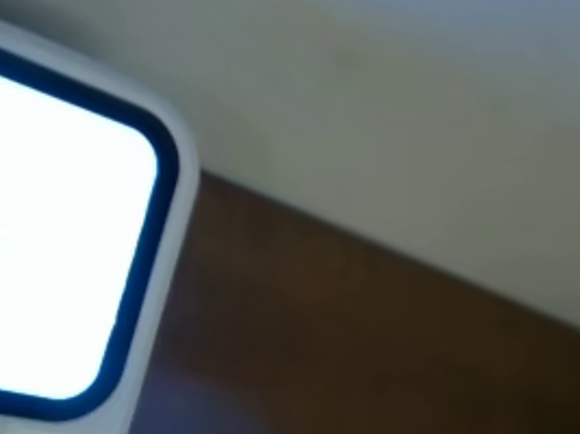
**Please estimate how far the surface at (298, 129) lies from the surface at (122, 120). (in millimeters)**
It's about 101 millimeters.

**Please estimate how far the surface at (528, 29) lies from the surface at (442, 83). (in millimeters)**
It's about 38 millimeters.

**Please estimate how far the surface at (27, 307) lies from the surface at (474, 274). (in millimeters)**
It's about 269 millimeters.

